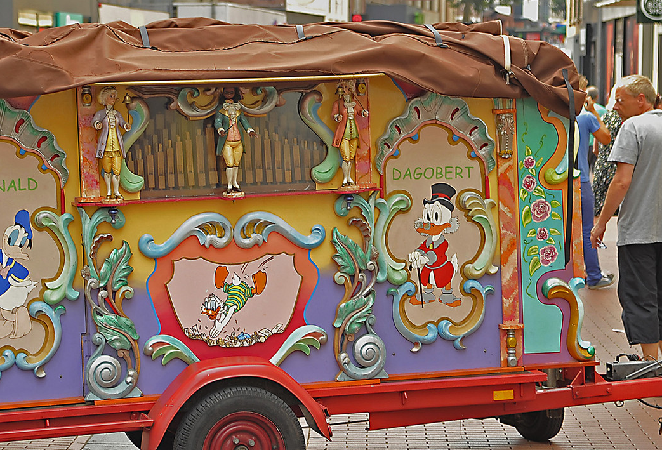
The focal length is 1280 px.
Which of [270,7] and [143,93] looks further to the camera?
[270,7]

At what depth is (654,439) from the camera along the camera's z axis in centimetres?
735

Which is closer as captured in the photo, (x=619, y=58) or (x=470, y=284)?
(x=470, y=284)

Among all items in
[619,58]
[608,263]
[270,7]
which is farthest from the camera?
[270,7]

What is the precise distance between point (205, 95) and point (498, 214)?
1575 mm

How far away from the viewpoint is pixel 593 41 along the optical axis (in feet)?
123

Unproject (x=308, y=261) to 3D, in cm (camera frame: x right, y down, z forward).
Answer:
(-11, 17, 607)

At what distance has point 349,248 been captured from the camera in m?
6.11

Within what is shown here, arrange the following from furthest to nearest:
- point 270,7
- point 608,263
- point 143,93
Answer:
point 270,7 → point 608,263 → point 143,93

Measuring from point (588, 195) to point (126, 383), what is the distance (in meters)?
6.52

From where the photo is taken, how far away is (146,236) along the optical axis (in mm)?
5851

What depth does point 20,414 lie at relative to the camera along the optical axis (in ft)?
18.9

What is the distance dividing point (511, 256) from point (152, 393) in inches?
74.2

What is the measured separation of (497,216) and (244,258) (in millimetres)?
1290

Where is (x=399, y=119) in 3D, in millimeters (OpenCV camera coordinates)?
(326, -502, 6113)

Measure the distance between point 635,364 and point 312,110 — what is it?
2319 millimetres

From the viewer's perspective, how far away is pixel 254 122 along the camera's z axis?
5.93 metres

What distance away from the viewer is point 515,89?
20.2 feet

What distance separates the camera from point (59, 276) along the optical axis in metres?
5.80

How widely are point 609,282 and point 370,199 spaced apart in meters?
7.65

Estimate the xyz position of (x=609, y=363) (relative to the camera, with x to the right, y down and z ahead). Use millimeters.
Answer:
(1538, 764, 7119)

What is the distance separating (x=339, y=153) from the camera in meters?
6.01

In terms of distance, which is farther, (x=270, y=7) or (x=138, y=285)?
(x=270, y=7)
